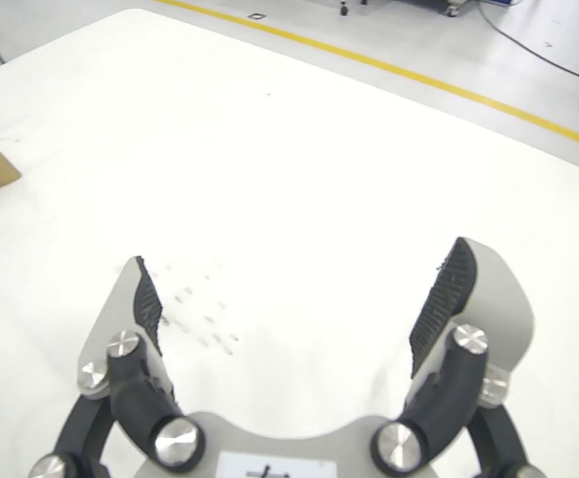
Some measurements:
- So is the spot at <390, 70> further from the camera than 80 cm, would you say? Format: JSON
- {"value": true}
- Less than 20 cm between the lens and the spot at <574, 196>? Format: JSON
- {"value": false}
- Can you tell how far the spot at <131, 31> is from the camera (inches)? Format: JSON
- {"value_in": 19.6}
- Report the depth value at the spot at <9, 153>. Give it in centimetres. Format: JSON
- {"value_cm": 32.7}
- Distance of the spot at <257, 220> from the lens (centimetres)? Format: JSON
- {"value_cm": 26.9}
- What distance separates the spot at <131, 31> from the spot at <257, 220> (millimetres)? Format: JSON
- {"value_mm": 483}
